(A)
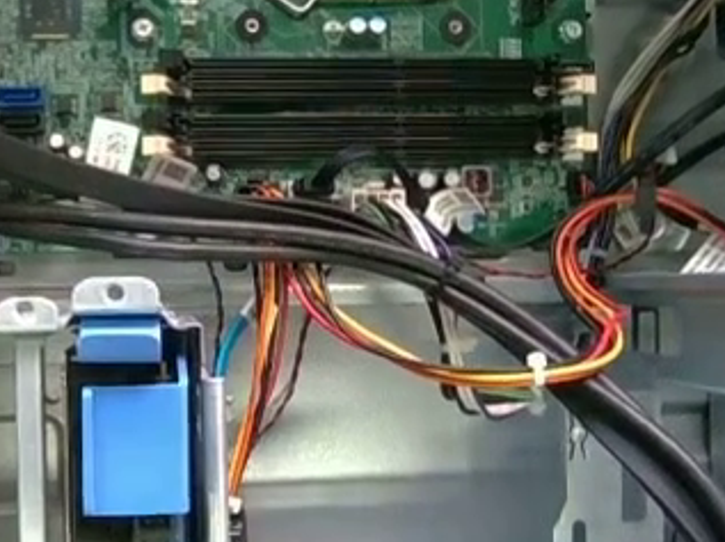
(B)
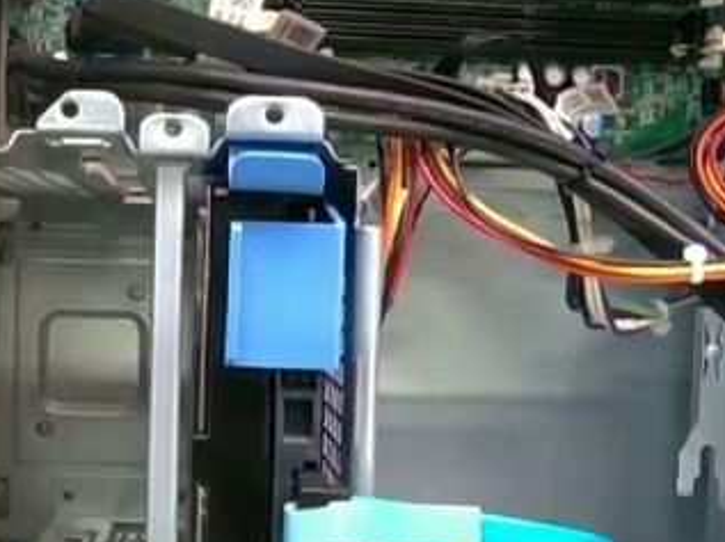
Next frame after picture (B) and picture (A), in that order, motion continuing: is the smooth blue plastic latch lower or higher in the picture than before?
lower
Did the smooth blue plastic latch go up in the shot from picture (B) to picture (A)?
no
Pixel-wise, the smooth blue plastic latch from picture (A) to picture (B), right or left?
right
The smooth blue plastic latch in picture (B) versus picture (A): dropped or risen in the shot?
risen
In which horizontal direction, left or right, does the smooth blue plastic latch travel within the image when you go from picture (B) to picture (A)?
left
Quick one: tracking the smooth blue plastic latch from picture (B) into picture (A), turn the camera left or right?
left
